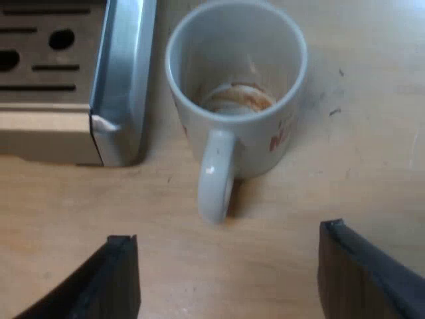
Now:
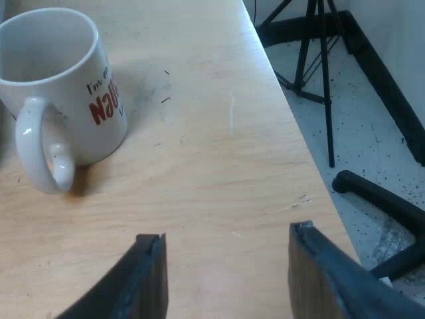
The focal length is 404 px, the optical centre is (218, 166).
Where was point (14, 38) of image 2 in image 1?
[199, 35]
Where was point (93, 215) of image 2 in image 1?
[243, 244]
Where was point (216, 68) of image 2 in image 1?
[402, 80]
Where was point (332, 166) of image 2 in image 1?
out of view
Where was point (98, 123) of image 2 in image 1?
[271, 150]
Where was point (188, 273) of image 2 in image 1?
out of view
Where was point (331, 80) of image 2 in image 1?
out of view
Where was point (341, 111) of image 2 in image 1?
out of view
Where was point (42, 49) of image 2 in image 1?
[223, 46]
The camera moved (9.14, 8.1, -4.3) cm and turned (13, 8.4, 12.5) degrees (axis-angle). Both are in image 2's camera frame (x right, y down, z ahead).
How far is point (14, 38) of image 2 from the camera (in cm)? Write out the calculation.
Match in image 1: (199, 35)
Lens distortion: small
With the camera's turn undone = (199, 35) rotated by (-13, -8.4, -12.5) degrees = (124, 142)
Shift in x = 124 − 14 = 110 px
Pixels from centre = 124 − 218 = -94 px
Depth = (focal length × move right − pixels from centre × move ahead) / shift = (404 × 9.14 − (-94) × (-4.3)) / 110 = (3692.56 − 404.2) / 110 = 3288.36 / 110 = 29.9 cm
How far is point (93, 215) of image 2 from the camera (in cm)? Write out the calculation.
Match in image 1: (243, 244)
Lens distortion: small
With the camera's turn undone = (243, 244) rotated by (-13, -8.4, -12.5) degrees = (212, 343)
Shift in y = 343 − 215 = 128 px
Pixels from centre = 343 − 166 = 177 px
Depth = (focal length × move down − pixels from centre × move ahead) / shift = (404 × 8.1 − 177 × (-4.3)) / 128 = (3272.4 − (-761.1)) / 128 = 4033.5 / 128 = 31.5 cm
